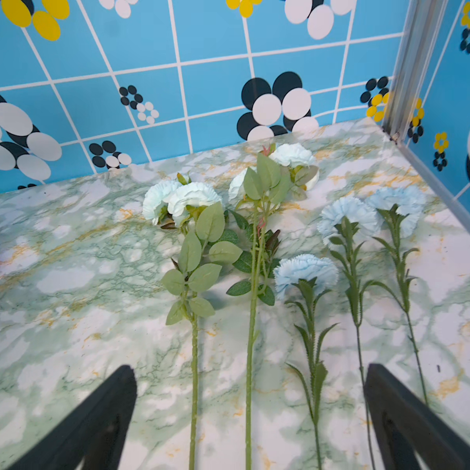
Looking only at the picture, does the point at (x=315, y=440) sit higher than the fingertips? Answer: No.
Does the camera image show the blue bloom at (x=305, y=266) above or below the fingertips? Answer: Above.
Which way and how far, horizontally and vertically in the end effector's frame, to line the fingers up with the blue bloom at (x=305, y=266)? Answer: Right by 6.4 centimetres, down by 6.9 centimetres.
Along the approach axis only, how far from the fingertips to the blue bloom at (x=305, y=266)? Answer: 17.0 centimetres.
